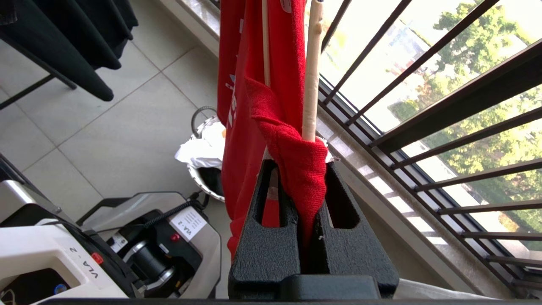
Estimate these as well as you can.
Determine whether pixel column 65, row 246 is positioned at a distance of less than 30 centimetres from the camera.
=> no
